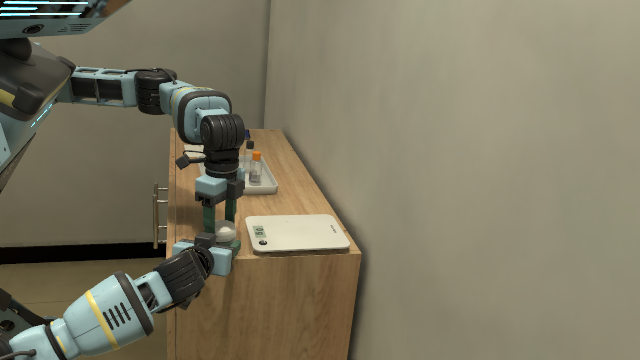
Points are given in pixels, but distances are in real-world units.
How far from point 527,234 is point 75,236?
7.705ft

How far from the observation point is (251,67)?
2.390m

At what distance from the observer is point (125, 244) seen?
2.541 metres

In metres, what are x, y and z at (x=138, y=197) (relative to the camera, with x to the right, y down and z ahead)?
(-0.879, 0.085, 2.481)

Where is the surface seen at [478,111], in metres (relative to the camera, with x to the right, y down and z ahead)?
(0.224, -0.097, 0.724)

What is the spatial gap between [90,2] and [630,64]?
34.07 inches

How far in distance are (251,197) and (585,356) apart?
0.972 metres

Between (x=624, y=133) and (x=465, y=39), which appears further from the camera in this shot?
(x=465, y=39)

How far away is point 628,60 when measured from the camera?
483 millimetres

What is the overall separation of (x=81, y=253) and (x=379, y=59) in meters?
2.016

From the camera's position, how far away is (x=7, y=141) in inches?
34.75

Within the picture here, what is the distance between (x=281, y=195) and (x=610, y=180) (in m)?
0.991

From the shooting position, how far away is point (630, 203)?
48.2cm

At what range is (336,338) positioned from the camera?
1.218 meters

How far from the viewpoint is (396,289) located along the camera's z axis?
99.8 centimetres

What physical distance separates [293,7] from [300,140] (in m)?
0.500

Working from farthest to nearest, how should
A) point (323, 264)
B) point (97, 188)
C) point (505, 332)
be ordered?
1. point (97, 188)
2. point (323, 264)
3. point (505, 332)

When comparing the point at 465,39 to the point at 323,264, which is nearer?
the point at 465,39

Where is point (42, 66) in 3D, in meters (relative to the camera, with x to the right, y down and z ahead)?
(-0.551, -0.225, 1.017)

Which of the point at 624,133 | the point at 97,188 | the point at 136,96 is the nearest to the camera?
the point at 624,133

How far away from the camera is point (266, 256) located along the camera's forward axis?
1.093 m

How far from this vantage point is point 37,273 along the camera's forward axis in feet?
7.813

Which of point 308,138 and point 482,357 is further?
point 308,138
